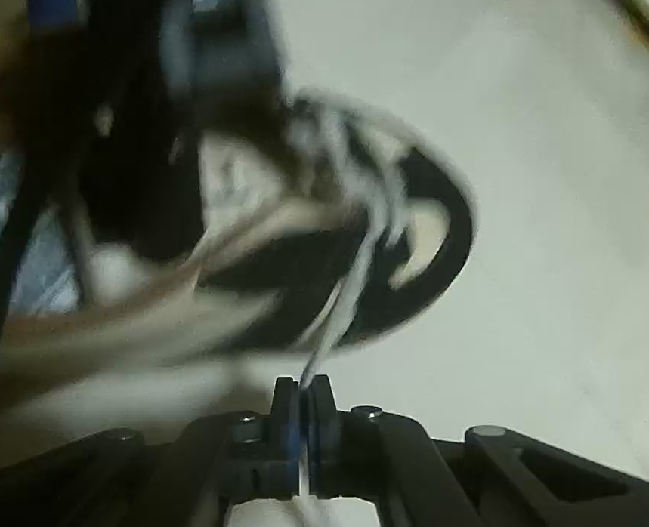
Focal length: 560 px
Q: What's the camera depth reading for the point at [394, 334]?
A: 24.1 cm
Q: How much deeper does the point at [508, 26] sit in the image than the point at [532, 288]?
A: 18.5 cm
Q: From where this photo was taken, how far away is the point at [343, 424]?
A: 10.7 cm
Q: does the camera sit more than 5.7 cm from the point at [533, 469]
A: yep
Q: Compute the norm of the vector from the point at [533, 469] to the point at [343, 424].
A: 3.9 cm
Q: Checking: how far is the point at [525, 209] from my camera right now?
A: 34.5 cm
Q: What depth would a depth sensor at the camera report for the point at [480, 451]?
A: 8.6 cm
